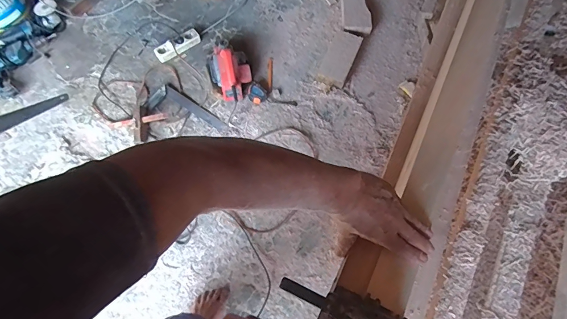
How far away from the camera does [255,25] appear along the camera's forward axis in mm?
1677

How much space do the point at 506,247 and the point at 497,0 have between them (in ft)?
1.587

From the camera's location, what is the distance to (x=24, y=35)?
1.510 m

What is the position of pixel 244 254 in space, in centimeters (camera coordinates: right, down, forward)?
(-13.9, 33.5, 130.0)

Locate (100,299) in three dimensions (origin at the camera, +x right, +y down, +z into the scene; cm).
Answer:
(-12.0, 9.2, 24.1)

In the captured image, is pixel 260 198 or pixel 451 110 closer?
pixel 260 198

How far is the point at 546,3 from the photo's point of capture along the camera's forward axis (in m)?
0.968

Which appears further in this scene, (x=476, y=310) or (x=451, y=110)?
(x=476, y=310)

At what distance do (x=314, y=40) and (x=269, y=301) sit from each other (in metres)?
1.111

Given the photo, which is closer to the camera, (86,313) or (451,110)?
(86,313)

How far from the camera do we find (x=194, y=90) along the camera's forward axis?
1512 millimetres

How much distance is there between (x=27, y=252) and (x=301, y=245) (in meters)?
1.146

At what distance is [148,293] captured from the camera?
1.244 meters

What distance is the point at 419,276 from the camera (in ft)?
2.033

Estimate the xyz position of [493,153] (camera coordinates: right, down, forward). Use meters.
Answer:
(0.449, -0.013, 0.786)

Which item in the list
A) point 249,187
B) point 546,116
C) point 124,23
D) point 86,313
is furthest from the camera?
point 124,23

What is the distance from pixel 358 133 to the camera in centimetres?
146.6

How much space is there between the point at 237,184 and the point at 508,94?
784mm

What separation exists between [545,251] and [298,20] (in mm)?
1302

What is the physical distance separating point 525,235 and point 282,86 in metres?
1.049

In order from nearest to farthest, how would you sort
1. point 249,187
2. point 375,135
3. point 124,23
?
point 249,187 < point 375,135 < point 124,23

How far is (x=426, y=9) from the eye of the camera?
4.581 ft

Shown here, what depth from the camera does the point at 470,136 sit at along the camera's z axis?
73.0 centimetres
